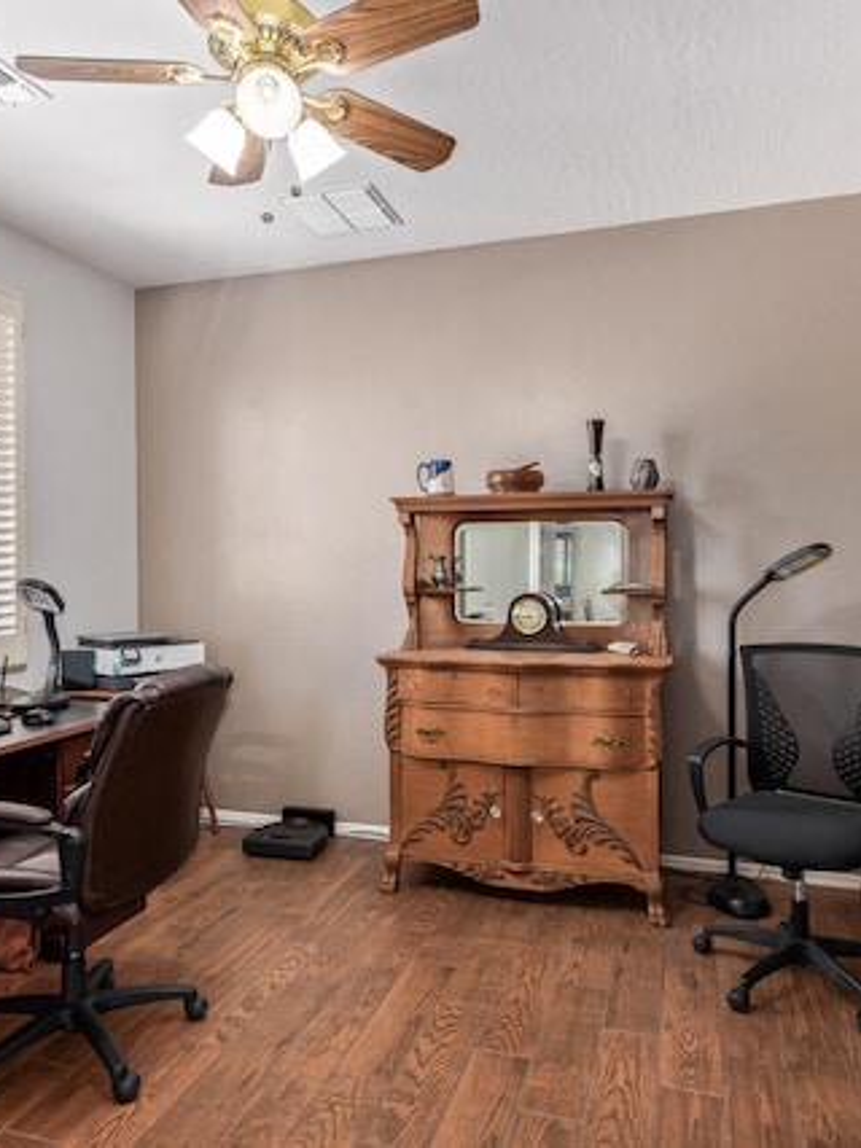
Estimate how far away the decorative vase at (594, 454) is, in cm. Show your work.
Edge pixels: (595, 418), (595, 491)
Actual size ≈ 31.3 cm
Size in pixels = 491 − 418 = 73 px
Focal length ≈ 800 px
Distance from the camera = focal length × actual size / size in pixels = 800 × 31.3 / 73 = 343.0 cm
